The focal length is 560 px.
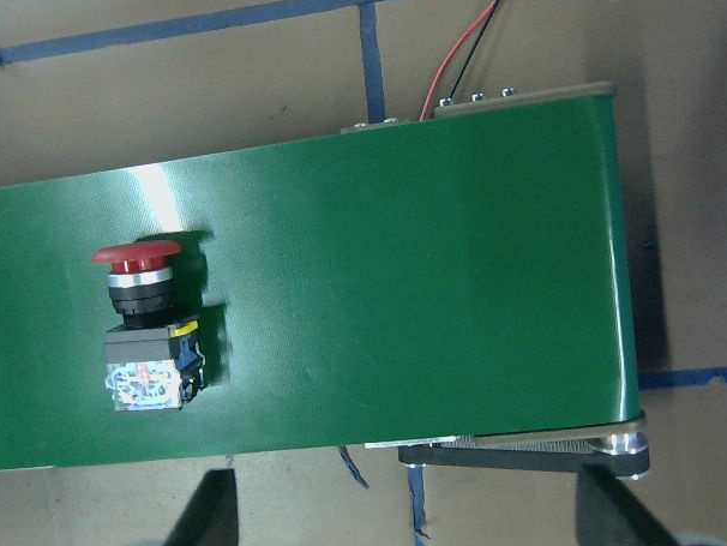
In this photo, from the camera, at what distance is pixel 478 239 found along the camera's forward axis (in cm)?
26.1

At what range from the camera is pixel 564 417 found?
0.861ft

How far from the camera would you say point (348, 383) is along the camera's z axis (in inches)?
10.80

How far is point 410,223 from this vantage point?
0.264 meters

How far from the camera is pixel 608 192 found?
0.253 metres

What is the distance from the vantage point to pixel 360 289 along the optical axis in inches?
10.63

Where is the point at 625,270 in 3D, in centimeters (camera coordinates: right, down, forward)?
(12.1, -0.1, 25.8)

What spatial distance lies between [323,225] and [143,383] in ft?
0.377

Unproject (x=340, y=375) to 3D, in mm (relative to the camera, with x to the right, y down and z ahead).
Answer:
(-12, 50, 275)

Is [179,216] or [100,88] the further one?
[100,88]

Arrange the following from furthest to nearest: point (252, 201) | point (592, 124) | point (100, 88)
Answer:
point (100, 88), point (252, 201), point (592, 124)

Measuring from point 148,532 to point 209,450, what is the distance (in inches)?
5.57

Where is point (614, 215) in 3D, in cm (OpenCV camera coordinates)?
(11.4, -2.6, 25.4)

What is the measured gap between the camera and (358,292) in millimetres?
270

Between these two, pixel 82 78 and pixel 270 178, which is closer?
pixel 270 178

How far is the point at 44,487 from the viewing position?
381 millimetres

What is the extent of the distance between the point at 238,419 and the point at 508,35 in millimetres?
256

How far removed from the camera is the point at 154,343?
0.867 feet

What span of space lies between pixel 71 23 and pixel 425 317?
28.5 cm

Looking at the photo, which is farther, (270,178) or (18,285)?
(18,285)

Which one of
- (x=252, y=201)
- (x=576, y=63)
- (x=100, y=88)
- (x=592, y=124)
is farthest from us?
(x=100, y=88)

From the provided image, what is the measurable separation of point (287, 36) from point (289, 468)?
26.7 centimetres

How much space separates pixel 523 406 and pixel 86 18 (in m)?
0.339
